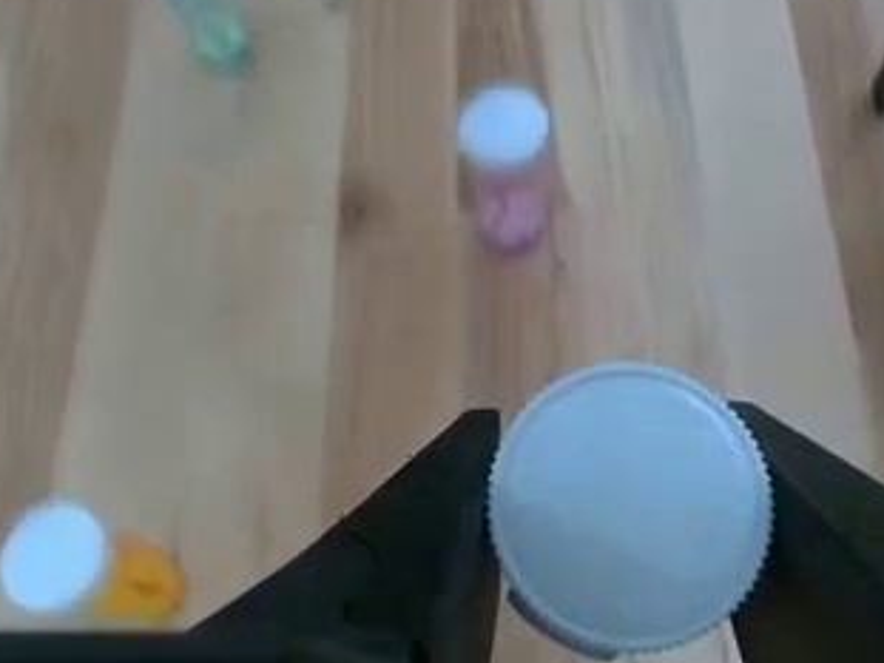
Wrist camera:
What's the grasp width for the white cap at (632, 510)? Answer: 2.6 cm
The white cap at (632, 510) vs the pink medicine bottle at (507, 126), which is nearer the lens? Answer: The white cap
Before I do anything, I need to know how wide the pink medicine bottle at (507, 126) is. Answer: 2.5 cm
The pink medicine bottle at (507, 126) from the white cap at (632, 510), distance? Answer: 20.0 cm
